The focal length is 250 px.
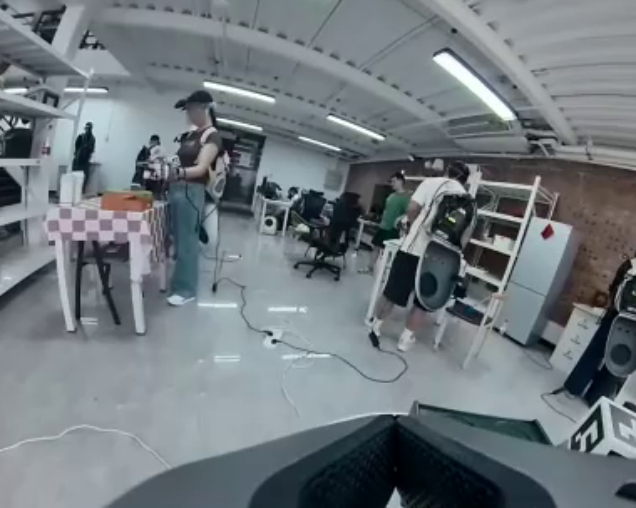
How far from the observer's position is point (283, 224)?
564.8cm

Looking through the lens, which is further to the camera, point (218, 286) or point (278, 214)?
point (278, 214)

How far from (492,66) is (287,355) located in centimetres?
332.9

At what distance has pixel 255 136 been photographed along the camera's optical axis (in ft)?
18.678

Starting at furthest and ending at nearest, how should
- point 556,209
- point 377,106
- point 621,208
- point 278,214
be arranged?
1. point 278,214
2. point 377,106
3. point 556,209
4. point 621,208

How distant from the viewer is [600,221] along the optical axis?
181.3 centimetres

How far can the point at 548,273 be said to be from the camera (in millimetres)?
1981

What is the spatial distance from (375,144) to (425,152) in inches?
44.68

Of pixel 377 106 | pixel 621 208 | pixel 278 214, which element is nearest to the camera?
pixel 621 208

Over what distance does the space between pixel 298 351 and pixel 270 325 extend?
399 millimetres

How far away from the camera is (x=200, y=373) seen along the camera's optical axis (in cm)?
133.8

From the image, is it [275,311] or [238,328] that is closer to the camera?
[238,328]

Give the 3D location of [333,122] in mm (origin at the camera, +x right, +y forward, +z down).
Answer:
(224, 5220, -2776)

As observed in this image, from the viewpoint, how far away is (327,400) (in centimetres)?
125.4

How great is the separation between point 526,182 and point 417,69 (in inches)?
87.16

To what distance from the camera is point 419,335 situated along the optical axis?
2.147 metres

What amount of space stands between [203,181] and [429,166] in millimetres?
3697

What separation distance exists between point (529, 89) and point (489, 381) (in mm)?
2841

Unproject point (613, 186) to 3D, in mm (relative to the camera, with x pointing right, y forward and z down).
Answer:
(3326, 1671, -1005)

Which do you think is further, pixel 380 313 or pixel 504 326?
pixel 504 326

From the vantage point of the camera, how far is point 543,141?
231.4cm

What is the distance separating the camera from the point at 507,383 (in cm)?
145.4

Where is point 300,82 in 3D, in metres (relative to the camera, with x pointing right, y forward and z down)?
(-0.436, 4.114, -2.913)
